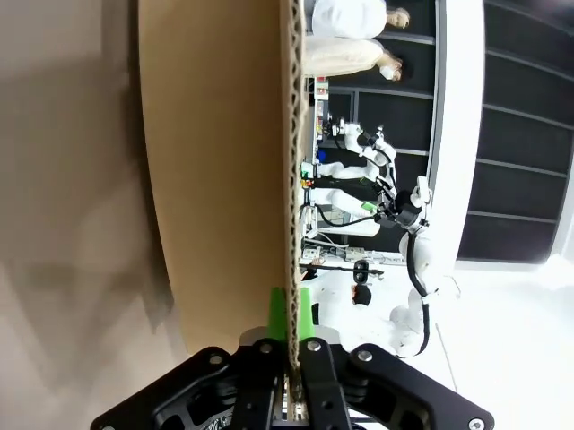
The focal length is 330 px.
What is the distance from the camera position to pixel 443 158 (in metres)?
4.255

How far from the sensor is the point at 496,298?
161.22 inches

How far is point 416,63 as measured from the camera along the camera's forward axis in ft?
13.249

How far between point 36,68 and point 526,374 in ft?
14.539

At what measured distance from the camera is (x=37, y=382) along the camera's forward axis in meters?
0.137

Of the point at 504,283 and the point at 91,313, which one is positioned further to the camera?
the point at 504,283

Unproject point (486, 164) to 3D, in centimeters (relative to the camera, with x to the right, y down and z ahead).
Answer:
(304.3, -84.5, 425.9)

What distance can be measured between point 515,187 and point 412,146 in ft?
6.212

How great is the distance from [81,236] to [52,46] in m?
0.126

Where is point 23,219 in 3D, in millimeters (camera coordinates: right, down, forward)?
(-145, 0, 138)

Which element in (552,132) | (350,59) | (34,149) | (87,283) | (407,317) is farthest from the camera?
(552,132)

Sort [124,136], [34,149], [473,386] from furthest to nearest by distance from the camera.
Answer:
1. [473,386]
2. [124,136]
3. [34,149]

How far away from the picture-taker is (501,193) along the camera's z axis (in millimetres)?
4375

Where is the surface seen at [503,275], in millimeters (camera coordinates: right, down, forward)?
(3654, 938, 4578)

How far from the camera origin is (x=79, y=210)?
187 millimetres

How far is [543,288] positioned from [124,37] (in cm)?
603.8

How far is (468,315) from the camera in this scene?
3864 millimetres

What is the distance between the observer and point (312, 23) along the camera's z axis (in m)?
2.668

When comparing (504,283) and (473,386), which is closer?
(473,386)

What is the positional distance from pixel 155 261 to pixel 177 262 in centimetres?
7.7

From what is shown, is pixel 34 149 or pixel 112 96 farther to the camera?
pixel 112 96

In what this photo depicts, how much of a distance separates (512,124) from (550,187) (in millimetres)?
1374

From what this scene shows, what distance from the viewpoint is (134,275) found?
0.257 metres
